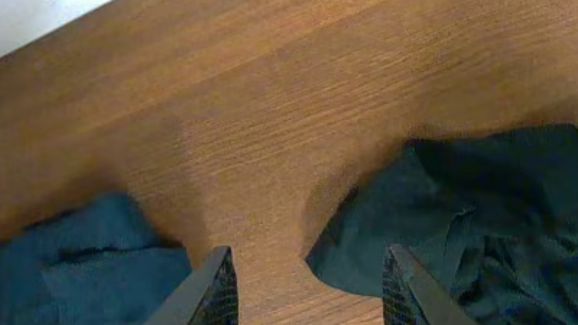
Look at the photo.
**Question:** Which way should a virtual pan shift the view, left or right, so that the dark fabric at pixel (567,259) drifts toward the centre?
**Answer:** right

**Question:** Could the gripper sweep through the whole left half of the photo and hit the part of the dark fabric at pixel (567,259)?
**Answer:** no

